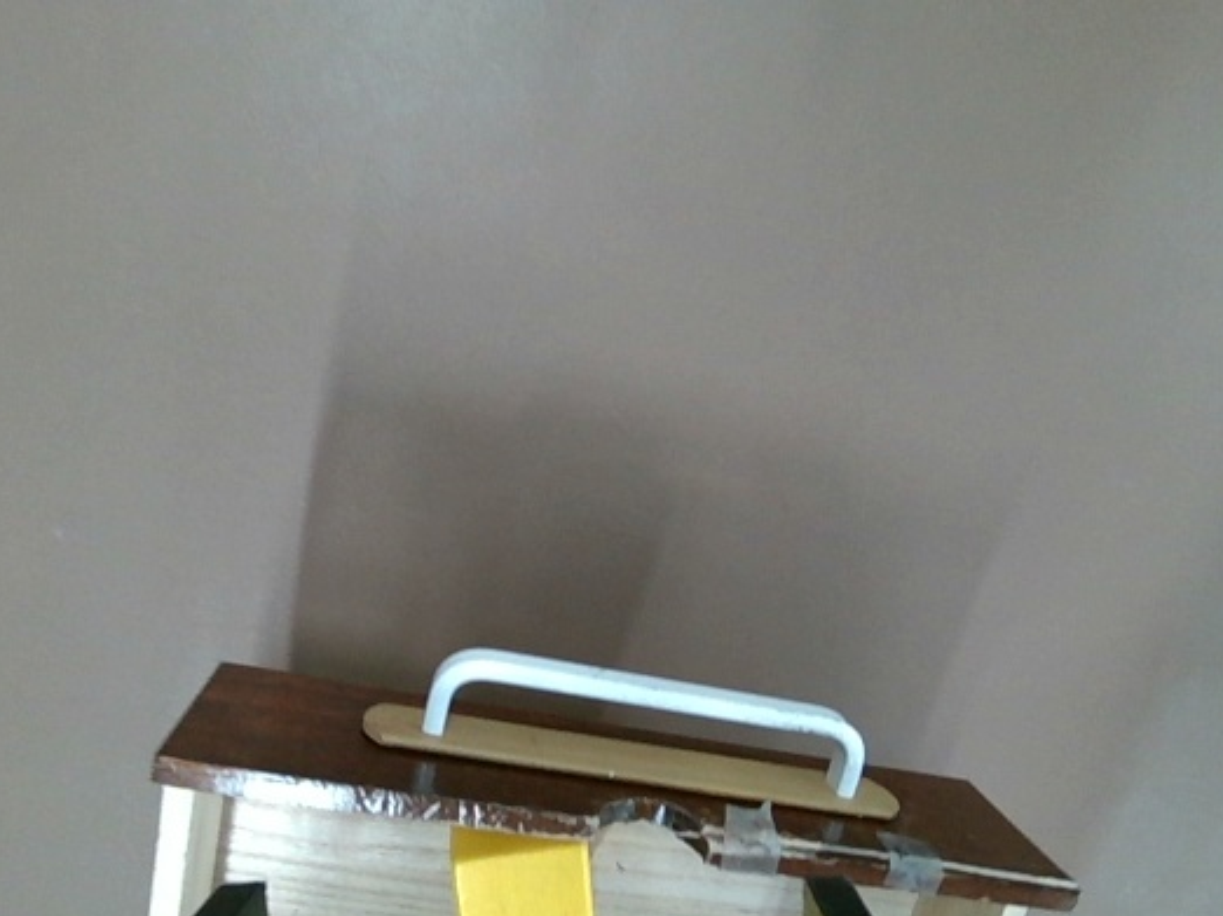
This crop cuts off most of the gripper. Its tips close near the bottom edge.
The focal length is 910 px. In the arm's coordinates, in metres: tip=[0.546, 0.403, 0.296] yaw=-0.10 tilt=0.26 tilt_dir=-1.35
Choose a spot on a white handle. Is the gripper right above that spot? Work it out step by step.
White handle: at (474, 666)
Spot straight below the gripper: (516, 475)
Gap right in the image ≈ -0.018 m
Gap up in the image ≈ -0.029 m
Image right, in the arm's axes = (cos(yaw), sin(yaw)) = (cos(-0.10), sin(-0.10)) = (0.995, -0.100)
Image up, in the arm's axes = (-sin(yaw), cos(yaw)) = (0.100, 0.995)
Move = gap right × image right + gap up × image up = -0.018 × (0.995, -0.100) + (-0.029) × (0.100, 0.995) = (-0.021, -0.027) m
New position = tip + move = (0.546, 0.403) + (-0.021, -0.027) = (0.525, 0.376) m
Distance to move = √((-0.021)² + (-0.027)²) = 0.034 m
Lined up (within 0.02 m)? 0.034 ≥ 0.02, so no
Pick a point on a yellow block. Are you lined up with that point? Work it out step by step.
Yellow block: at (525, 903)
Spot straight below the gripper: (516, 475)
Gap right in the image ≈ -0.004 m
Gap up in the image ≈ -0.112 m
Image right, in the arm's axes = (cos(yaw), sin(yaw)) = (cos(-0.10), sin(-0.10)) = (0.995, -0.100)
Image up, in the arm's axes = (-sin(yaw), cos(yaw)) = (0.100, 0.995)
Move = gap right × image right + gap up × image up = -0.004 × (0.995, -0.100) + (-0.112) × (0.100, 0.995) = (-0.015, -0.111) m
New position = tip + move = (0.546, 0.403) + (-0.015, -0.111) = (0.531, 0.292) m
Distance to move = √((-0.015)² + (-0.111)²) = 0.112 m
Lined up (within 0.02 m)? 0.112 ≥ 0.02, so no
